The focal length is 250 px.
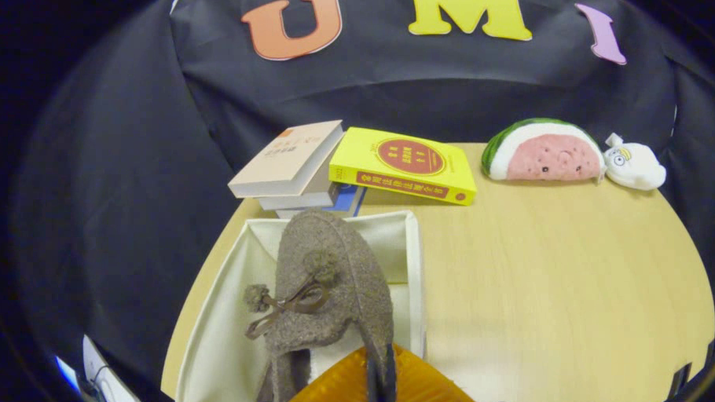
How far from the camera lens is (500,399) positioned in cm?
15.7

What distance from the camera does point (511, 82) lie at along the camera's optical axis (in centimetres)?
57.5

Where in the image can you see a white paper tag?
[113, 396]

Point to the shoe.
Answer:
(330, 286)

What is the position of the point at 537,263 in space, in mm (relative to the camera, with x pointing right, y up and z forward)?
(272, -101, 302)

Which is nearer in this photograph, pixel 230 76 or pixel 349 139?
pixel 349 139

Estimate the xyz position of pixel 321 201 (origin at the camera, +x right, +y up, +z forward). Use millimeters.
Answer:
(-66, 0, 462)

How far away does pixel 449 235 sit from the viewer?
1.294 feet

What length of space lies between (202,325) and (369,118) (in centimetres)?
74.0

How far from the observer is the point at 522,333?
0.221m

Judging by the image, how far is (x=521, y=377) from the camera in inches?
6.72

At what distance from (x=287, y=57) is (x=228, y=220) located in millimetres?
707

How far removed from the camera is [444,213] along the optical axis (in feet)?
1.445

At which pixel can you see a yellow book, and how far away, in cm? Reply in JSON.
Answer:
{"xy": [405, 164], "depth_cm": 45.8}

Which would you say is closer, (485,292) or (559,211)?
(485,292)

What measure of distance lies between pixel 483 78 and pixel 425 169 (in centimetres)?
45.1

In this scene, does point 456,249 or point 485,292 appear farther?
point 456,249

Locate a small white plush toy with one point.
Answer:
[635, 165]

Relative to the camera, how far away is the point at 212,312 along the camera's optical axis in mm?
198

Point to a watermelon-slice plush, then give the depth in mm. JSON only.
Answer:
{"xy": [544, 151], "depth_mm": 396}

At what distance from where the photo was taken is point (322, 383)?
8.3 centimetres

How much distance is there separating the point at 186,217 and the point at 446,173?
834 mm

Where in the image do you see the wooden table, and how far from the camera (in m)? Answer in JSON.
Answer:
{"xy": [558, 293], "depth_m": 0.248}
